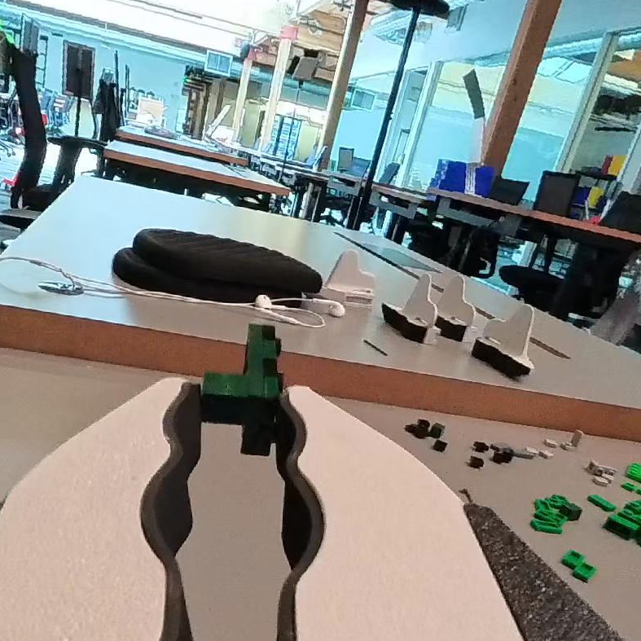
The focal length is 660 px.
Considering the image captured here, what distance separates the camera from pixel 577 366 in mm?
724

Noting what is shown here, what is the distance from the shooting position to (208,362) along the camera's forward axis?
0.49 meters

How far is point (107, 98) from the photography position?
3.95 m

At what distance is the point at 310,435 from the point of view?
4.28 inches

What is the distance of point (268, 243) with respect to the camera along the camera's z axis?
1091 millimetres

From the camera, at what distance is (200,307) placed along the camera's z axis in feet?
1.87

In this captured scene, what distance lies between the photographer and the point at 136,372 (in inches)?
18.19

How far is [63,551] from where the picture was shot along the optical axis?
77 millimetres

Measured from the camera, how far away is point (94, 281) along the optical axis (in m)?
0.57
